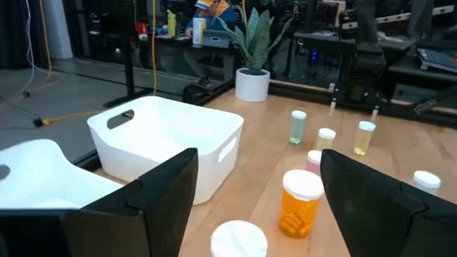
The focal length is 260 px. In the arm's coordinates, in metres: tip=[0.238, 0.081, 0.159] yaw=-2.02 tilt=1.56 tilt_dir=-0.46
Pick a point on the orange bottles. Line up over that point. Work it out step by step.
Orange bottles: pixel (299, 202)
Where the gripper would land: below the picture
Error right in the picture ~ 0.065 m
Error up in the picture ~ 0.119 m
Picture right, in the arm's axes = (cos(yaw), sin(yaw)) = (cos(-2.02), sin(-2.02)) = (-0.434, -0.901)
Picture up, in the arm's axes = (-sin(yaw), cos(yaw)) = (0.901, -0.434)
Move = error right * picture right + error up * picture up = 0.065 * (-0.434, -0.901) + 0.119 * (0.901, -0.434) = (0.079, -0.110) m
New position = tip + move = (0.238, 0.081) + (0.079, -0.110) = (0.317, -0.029) m
Length of the move = sqrt(0.079**2 + (-0.110)**2) = 0.135 m
Lined up to begin with (within 0.02 m)? 0.135 >= 0.02, so no
